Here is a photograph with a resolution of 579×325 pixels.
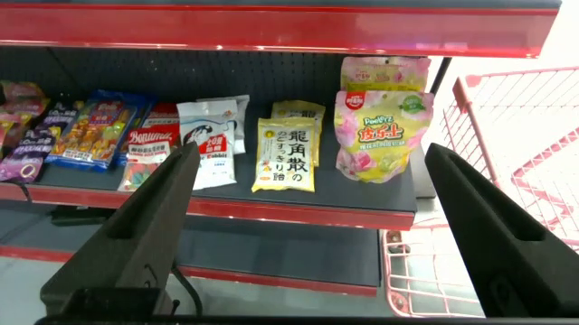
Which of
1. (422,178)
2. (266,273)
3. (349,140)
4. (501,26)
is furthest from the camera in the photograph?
(422,178)

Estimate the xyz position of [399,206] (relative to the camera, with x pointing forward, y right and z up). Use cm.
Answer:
(60.0, 22.5, -8.9)

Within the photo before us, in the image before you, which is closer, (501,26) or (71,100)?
(501,26)

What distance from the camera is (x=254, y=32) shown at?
28.3cm

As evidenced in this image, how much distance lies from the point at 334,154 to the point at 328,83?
0.175m

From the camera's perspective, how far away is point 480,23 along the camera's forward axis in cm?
26.0

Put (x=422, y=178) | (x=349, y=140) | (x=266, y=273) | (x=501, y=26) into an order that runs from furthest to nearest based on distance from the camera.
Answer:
(x=422, y=178) → (x=266, y=273) → (x=349, y=140) → (x=501, y=26)

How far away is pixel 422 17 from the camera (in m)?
0.262

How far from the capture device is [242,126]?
2.377 feet

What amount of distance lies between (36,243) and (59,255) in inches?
3.75

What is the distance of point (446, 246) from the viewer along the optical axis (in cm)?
100.2

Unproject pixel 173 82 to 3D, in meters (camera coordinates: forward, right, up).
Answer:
(0.764, -0.295, 0.205)

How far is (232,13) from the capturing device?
278 mm

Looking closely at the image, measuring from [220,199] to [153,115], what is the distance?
0.323m

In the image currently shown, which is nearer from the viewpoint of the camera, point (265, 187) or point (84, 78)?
point (265, 187)

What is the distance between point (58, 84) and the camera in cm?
81.9

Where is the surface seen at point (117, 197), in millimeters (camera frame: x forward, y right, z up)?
(659, -379, -78)

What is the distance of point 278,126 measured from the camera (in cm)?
69.9

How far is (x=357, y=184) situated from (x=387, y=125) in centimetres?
15.5

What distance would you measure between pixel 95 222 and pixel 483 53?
1196 mm

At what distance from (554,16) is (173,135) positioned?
653 millimetres

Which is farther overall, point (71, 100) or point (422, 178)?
point (422, 178)

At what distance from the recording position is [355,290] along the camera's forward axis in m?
0.910
